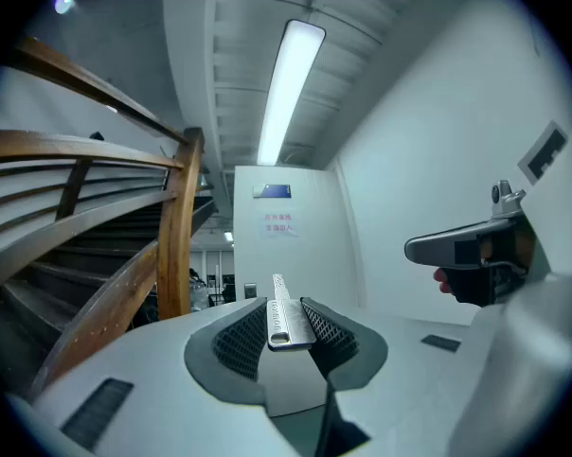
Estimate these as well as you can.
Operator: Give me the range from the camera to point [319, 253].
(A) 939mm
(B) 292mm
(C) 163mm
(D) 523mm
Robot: (A) 939mm
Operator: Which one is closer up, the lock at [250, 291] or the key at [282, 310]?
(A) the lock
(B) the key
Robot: (B) the key
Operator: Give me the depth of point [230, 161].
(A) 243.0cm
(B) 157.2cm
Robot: (B) 157.2cm
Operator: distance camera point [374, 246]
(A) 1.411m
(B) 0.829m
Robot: (B) 0.829m
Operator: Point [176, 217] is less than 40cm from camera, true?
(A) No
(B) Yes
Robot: (A) No
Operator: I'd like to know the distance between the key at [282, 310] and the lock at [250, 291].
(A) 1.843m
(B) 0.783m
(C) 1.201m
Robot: (B) 0.783m
